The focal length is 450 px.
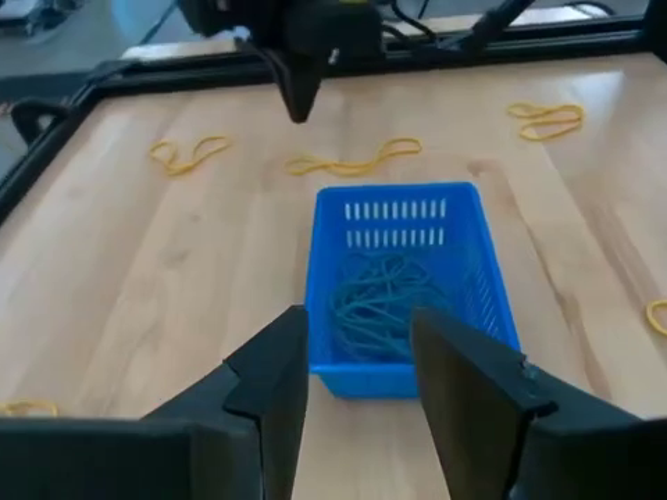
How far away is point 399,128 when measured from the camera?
49.1cm

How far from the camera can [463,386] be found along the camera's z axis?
0.080 meters

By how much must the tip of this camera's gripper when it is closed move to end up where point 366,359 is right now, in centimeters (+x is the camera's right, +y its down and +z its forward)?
(1.4, 4.9, 17.6)

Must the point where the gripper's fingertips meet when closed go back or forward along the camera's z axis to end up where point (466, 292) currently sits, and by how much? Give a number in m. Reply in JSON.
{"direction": "forward", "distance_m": 0.199}

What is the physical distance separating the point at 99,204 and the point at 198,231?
0.123m

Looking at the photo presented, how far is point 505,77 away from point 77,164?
1.680ft

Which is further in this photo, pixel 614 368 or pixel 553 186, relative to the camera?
pixel 553 186

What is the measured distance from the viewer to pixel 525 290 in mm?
323

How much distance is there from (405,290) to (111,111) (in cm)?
48.0

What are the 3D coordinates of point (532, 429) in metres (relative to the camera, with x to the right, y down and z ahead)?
(0.026, 0.023, 0.059)

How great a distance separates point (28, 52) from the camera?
3235 millimetres

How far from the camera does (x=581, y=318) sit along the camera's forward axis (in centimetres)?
30.2

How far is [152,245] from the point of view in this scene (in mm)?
392

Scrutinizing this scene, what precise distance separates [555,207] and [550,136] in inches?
4.35

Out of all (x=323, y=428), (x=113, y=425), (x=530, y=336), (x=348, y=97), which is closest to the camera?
(x=113, y=425)

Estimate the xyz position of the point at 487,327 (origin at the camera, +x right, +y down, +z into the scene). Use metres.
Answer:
(0.090, 0.045, 0.267)

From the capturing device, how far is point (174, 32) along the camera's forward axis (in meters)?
3.215

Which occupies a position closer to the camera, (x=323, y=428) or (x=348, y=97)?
(x=323, y=428)

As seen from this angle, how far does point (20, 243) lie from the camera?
409 mm

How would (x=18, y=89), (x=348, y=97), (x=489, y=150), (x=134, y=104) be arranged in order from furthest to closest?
(x=18, y=89), (x=134, y=104), (x=348, y=97), (x=489, y=150)

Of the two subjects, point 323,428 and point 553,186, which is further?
point 553,186

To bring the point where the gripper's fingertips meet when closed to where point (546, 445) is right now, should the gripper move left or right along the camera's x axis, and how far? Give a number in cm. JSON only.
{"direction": "right", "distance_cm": 2.0}

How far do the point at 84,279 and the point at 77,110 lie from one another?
12.04 inches

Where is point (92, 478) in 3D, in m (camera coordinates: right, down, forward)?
(-0.020, 0.019, 0.035)

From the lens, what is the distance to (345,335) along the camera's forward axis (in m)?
0.293

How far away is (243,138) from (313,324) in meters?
0.319

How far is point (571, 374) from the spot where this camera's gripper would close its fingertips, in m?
0.223
